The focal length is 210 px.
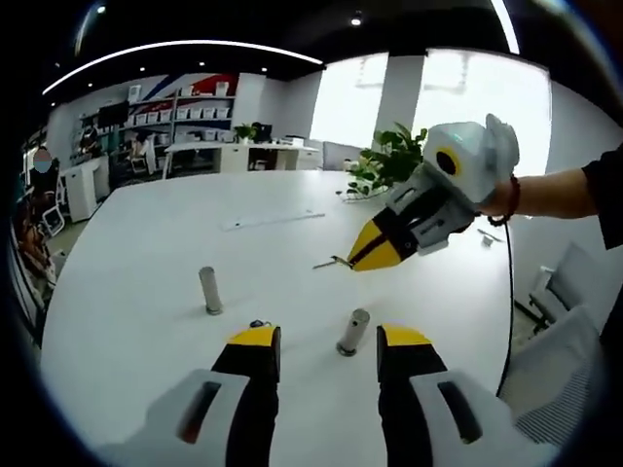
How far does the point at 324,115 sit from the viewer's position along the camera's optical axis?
3.69 m

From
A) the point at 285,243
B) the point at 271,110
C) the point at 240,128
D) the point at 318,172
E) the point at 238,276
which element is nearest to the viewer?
the point at 238,276

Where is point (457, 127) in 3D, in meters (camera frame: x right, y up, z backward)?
(0.104, 0.086, -0.121)

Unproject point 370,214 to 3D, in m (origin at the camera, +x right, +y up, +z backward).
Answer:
(0.156, 0.076, -0.686)

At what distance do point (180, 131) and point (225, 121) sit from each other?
1174 mm

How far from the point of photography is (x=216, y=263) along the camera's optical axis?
32.1 cm

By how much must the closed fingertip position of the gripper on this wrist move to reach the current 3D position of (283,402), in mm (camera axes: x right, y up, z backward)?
(-43, -104, -36)

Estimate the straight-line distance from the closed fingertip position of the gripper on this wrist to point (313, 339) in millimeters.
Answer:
136

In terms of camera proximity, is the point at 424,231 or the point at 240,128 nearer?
the point at 424,231

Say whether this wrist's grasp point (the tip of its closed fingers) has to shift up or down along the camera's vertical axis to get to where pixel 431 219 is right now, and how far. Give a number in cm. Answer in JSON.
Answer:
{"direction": "up", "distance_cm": 7.5}

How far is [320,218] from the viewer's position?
0.58m

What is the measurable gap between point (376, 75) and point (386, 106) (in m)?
0.82

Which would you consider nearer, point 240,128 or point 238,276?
point 238,276

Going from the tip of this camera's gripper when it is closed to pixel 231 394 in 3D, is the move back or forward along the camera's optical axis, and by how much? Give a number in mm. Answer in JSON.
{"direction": "back", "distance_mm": 67}

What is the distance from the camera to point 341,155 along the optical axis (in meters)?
1.73

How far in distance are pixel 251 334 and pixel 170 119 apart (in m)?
5.47

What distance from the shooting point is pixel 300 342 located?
22.3 centimetres

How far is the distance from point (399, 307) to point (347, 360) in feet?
0.45

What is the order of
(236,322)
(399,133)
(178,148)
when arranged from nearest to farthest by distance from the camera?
(236,322), (399,133), (178,148)

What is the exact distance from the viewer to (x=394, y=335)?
0.302 feet

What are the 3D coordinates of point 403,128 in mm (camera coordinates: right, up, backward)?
(328, 448, -727)

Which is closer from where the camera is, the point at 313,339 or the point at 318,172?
the point at 313,339

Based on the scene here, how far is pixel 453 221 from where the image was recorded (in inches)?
6.49

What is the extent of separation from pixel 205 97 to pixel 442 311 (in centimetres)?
555.7

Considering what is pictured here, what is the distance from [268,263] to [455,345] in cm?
34.3

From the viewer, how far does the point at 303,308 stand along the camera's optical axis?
0.27 metres

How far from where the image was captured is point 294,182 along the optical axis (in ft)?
2.97
